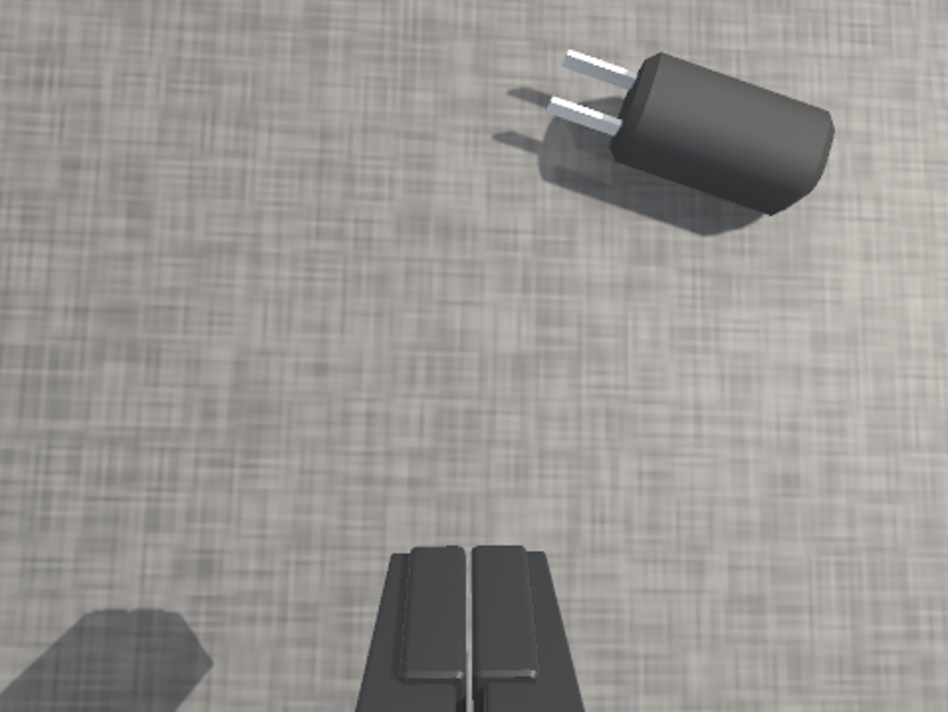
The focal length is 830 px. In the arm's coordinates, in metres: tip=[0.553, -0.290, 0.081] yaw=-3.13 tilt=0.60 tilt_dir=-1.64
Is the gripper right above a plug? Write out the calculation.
Plug: pixel (709, 131)
Spot straight below the gripper: (447, 540)
Error right in the image ≈ 0.059 m
Error up in the image ≈ 0.092 m
Image right, in the arm's axes = (cos(yaw), sin(yaw)) = (cos(-3.13), sin(-3.13)) = (-1.000, -0.012)
Image up, in the arm's axes = (-sin(yaw), cos(yaw)) = (0.012, -1.000)
Move = error right × image right + error up × image up = 0.059 × (-1.000, -0.012) + 0.092 × (0.012, -1.000) = (-0.058, -0.093) m
Target = tip + move = (0.553, -0.290) + (-0.058, -0.093) = (0.495, -0.383) m
Distance to move = √((-0.058)² + (-0.093)²) = 0.110 m
Lined up (within 0.02 m)? 0.110 ≥ 0.02, so no
